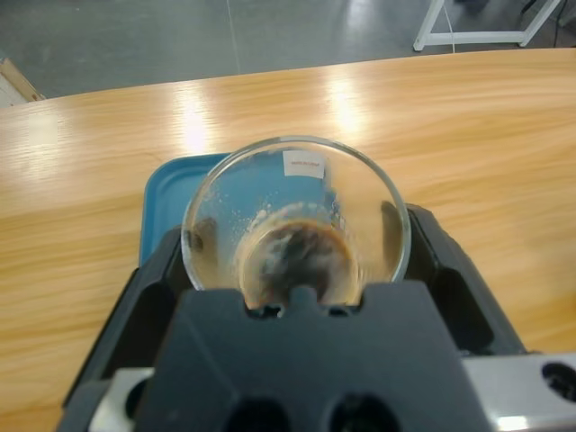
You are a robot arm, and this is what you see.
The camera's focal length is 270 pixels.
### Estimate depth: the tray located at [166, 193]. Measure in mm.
256 millimetres

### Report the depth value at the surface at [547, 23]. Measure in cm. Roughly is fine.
162 centimetres

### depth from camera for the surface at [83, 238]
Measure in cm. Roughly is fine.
24 centimetres

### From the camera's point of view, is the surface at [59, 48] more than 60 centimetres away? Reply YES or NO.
YES

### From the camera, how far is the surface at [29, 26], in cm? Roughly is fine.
155 centimetres

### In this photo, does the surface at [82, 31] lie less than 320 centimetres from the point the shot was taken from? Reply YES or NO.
YES

